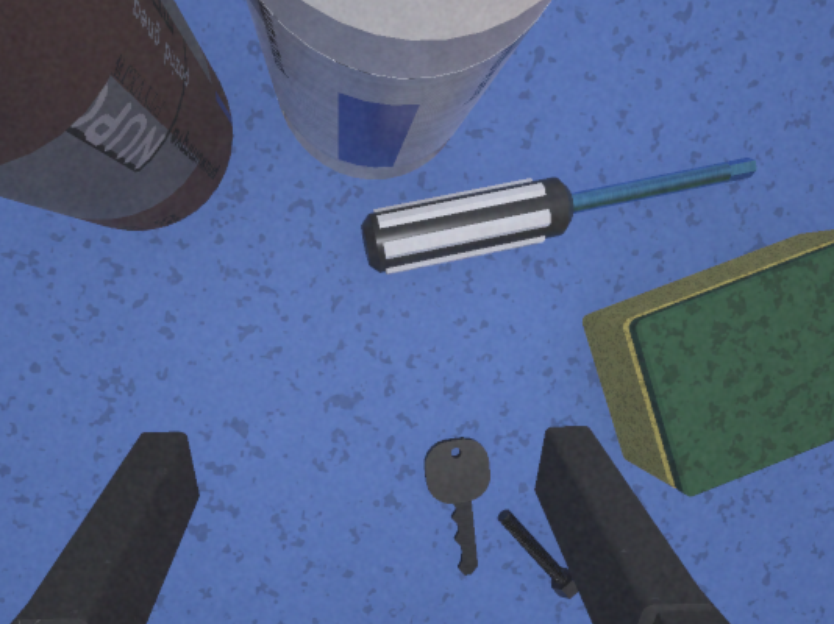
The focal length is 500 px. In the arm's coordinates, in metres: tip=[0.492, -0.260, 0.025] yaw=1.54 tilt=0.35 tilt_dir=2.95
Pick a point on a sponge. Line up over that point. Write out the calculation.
Sponge: at (745, 359)
Going straight down, the gripper lands at: (356, 393)
Offset right in the image: about 0.121 m
Offset up in the image: about 0.015 m
Image right, in the arm's axes = (cos(yaw), sin(yaw)) = (cos(1.54), sin(1.54)) = (0.031, 1.000)
Image up, in the arm's axes = (-sin(yaw), cos(yaw)) = (-1.000, 0.031)
Move = offset right * image right + offset up * image up = 0.121 * (0.031, 1.000) + 0.015 * (-1.000, 0.031) = (-0.011, 0.121) m
Target = tip + move = (0.492, -0.260) + (-0.011, 0.121) = (0.481, -0.139) m
Distance to move = sqrt((-0.011)^2 + 0.121^2) = 0.121 m
Lined up before moving (within 0.02 m)? 0.121 >= 0.02, so no
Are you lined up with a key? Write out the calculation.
Key: at (459, 489)
Going straight down, the gripper lands at: (356, 393)
Offset right in the image: about 0.038 m
Offset up in the image: about -0.038 m
Image right, in the arm's axes = (cos(yaw), sin(yaw)) = (cos(1.54), sin(1.54)) = (0.031, 1.000)
Image up, in the arm's axes = (-sin(yaw), cos(yaw)) = (-1.000, 0.031)
Move = offset right * image right + offset up * image up = 0.038 * (0.031, 1.000) + (-0.038) * (-1.000, 0.031) = (0.039, 0.037) m
Target = tip + move = (0.492, -0.260) + (0.039, 0.037) = (0.531, -0.223) m
Distance to move = sqrt(0.039^2 + 0.037^2) = 0.054 m
Lined up (within 0.02 m)? 0.054 >= 0.02, so no
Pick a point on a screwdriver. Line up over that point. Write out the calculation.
Screwdriver: at (509, 216)
Going straight down, the gripper lands at: (356, 393)
Offset right in the image: about 0.050 m
Offset up in the image: about 0.061 m
Image right, in the arm's axes = (cos(yaw), sin(yaw)) = (cos(1.54), sin(1.54)) = (0.031, 1.000)
Image up, in the arm's axes = (-sin(yaw), cos(yaw)) = (-1.000, 0.031)
Move = offset right * image right + offset up * image up = 0.050 * (0.031, 1.000) + 0.061 * (-1.000, 0.031) = (-0.059, 0.052) m
Target = tip + move = (0.492, -0.260) + (-0.059, 0.052) = (0.433, -0.208) m
Distance to move = sqrt((-0.059)^2 + 0.052^2) = 0.079 m
Lined up before moving (within 0.02 m)? 0.079 >= 0.02, so no
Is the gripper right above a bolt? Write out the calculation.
Bolt: at (539, 556)
Going straight down, the gripper lands at: (356, 393)
Offset right in the image: about 0.068 m
Offset up in the image: about -0.064 m
Image right, in the arm's axes = (cos(yaw), sin(yaw)) = (cos(1.54), sin(1.54)) = (0.031, 1.000)
Image up, in the arm's axes = (-sin(yaw), cos(yaw)) = (-1.000, 0.031)
Move = offset right * image right + offset up * image up = 0.068 * (0.031, 1.000) + (-0.064) * (-1.000, 0.031) = (0.066, 0.066) m
Target = tip + move = (0.492, -0.260) + (0.066, 0.066) = (0.558, -0.194) m
Distance to move = sqrt(0.066^2 + 0.066^2) = 0.093 m
Lined up (within 0.02 m)? 0.093 >= 0.02, so no
